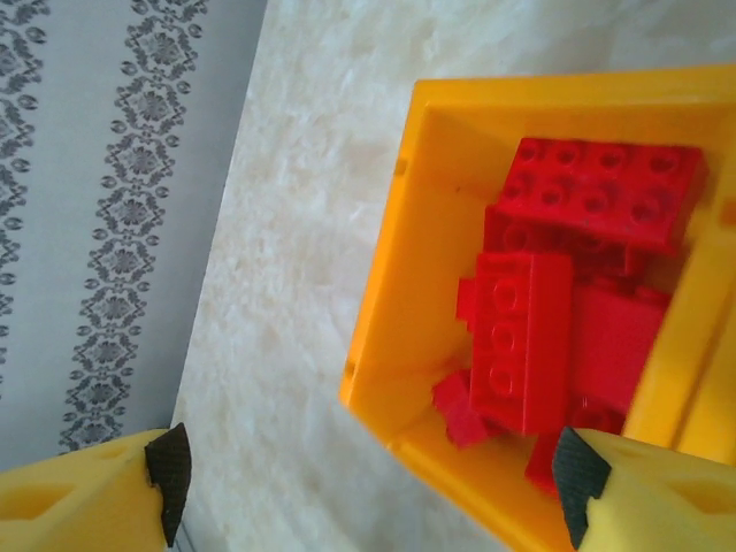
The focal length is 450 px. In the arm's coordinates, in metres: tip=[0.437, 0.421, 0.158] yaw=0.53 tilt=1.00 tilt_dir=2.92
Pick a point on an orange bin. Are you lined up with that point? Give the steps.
Orange bin: pixel (466, 125)
Going straight down, the gripper lands at: (596, 406)
Offset right in the picture ≈ -0.026 m
Offset up in the picture ≈ 0.109 m
Picture right, in the arm's axes = (cos(yaw), sin(yaw)) = (cos(0.53), sin(0.53)) = (0.863, 0.506)
Picture up, in the arm's axes = (-sin(yaw), cos(yaw)) = (-0.506, 0.863)
Move = offset right × picture right + offset up × picture up = -0.026 × (0.863, 0.506) + 0.109 × (-0.506, 0.863) = (-0.078, 0.081) m
Target = tip + move = (0.437, 0.421) + (-0.078, 0.081) = (0.359, 0.502) m
Length of the move = √((-0.078)² + 0.081²) = 0.112 m
Lined up (within 0.02 m)? 0.112 ≥ 0.02, so no
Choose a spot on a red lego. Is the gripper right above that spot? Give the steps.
Red lego: pixel (629, 194)
Going straight down, the gripper lands at: (596, 406)
Offset right in the picture ≈ 0.024 m
Offset up in the picture ≈ 0.072 m
Picture right, in the arm's axes = (cos(yaw), sin(yaw)) = (cos(0.53), sin(0.53)) = (0.863, 0.506)
Picture up, in the arm's axes = (-sin(yaw), cos(yaw)) = (-0.506, 0.863)
Move = offset right × picture right + offset up × picture up = 0.024 × (0.863, 0.506) + 0.072 × (-0.506, 0.863) = (-0.016, 0.074) m
Target = tip + move = (0.437, 0.421) + (-0.016, 0.074) = (0.421, 0.495) m
Length of the move = √((-0.016)² + 0.074²) = 0.076 m
Lined up (within 0.02 m)? 0.076 ≥ 0.02, so no
